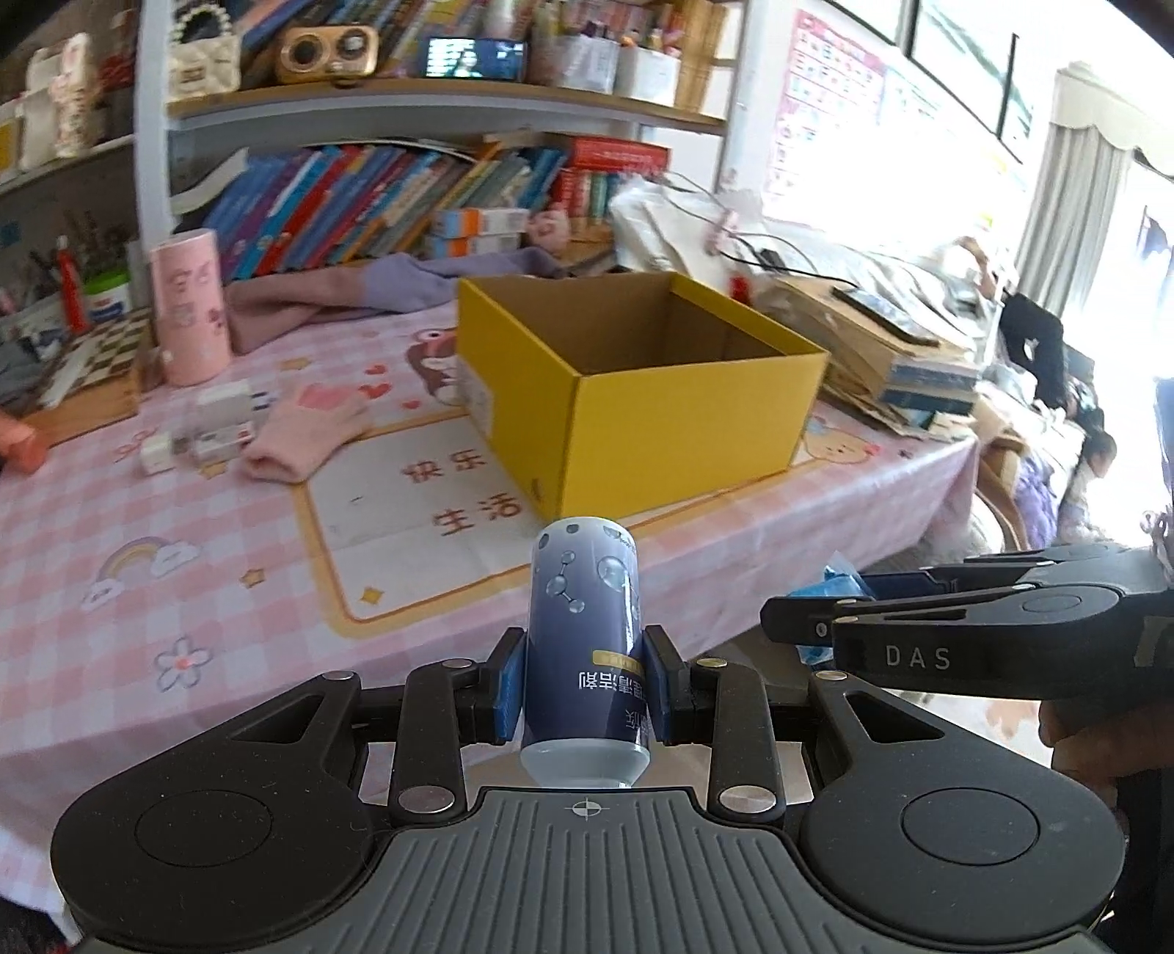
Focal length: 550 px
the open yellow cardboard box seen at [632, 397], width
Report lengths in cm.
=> It's about 31 cm across.
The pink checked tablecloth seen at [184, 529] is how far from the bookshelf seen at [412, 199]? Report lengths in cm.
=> Roughly 63 cm.
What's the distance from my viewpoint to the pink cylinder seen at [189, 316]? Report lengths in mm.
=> I'd estimate 430 mm.
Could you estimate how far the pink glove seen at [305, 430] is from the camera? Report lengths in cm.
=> Its depth is about 40 cm.
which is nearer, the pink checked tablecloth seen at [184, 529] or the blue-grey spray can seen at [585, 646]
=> The blue-grey spray can, I think.
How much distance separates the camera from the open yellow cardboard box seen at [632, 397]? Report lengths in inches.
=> 13 in, roughly.
